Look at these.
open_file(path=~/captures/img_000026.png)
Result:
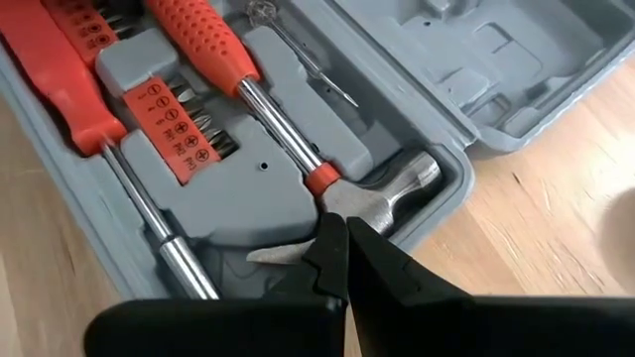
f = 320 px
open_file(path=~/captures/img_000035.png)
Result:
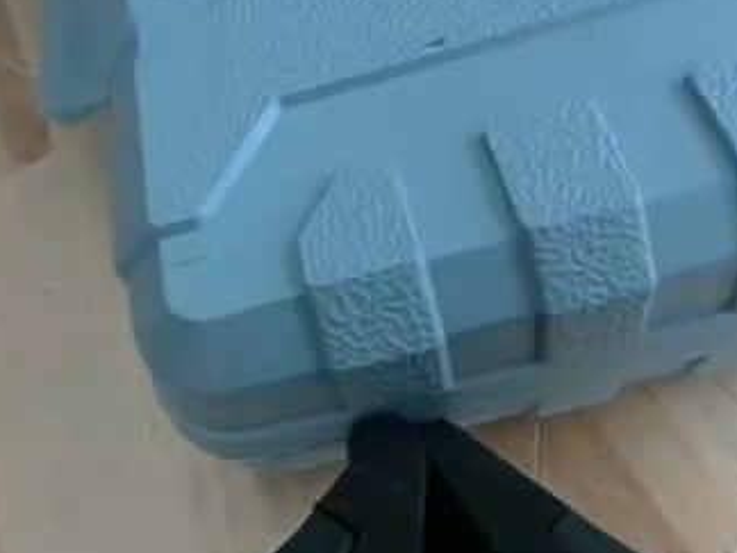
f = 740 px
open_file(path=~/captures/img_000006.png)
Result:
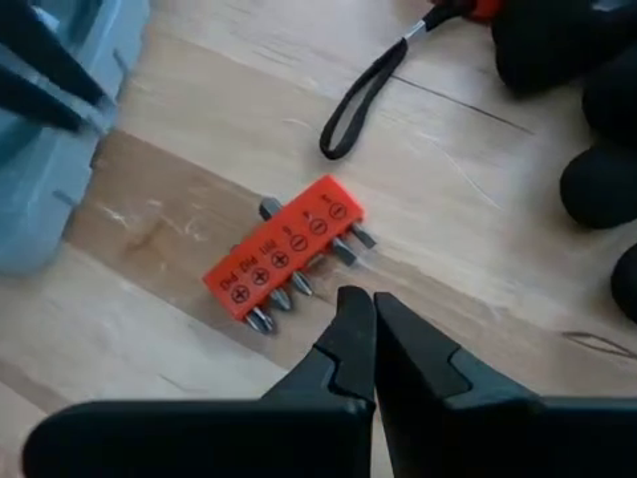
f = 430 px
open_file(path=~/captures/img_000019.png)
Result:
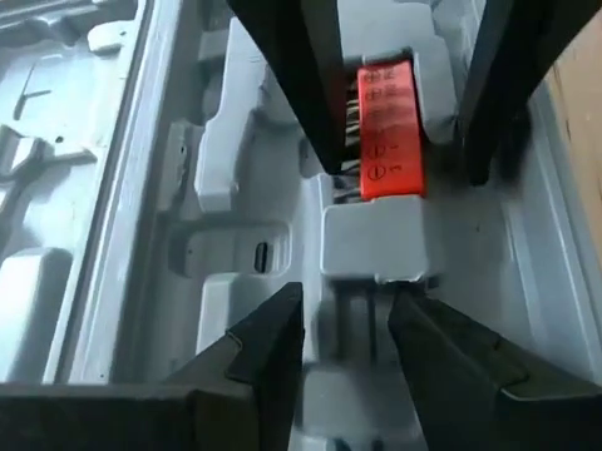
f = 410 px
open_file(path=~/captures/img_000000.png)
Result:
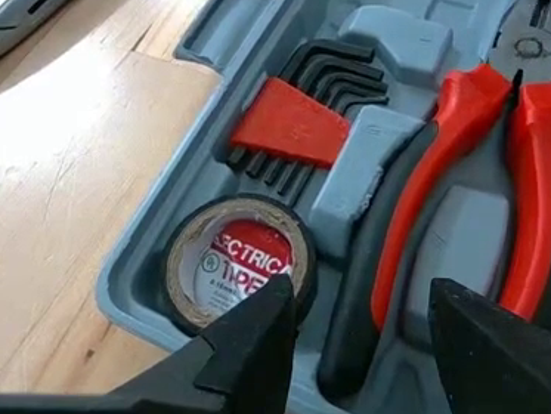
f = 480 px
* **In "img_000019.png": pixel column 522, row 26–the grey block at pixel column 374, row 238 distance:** 5 cm
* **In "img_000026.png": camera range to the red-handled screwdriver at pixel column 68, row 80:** 12 cm
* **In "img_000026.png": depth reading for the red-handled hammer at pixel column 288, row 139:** 12 cm
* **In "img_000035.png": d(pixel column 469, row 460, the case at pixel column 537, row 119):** 5 cm
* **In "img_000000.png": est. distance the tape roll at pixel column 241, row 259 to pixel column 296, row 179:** 3 cm
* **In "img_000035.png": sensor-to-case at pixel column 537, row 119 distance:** 10 cm
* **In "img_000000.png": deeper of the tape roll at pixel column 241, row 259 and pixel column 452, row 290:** The tape roll at pixel column 241, row 259
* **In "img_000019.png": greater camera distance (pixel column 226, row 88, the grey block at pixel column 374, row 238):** Pixel column 226, row 88
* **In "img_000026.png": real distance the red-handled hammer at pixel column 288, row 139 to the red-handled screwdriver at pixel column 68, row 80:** 8 cm
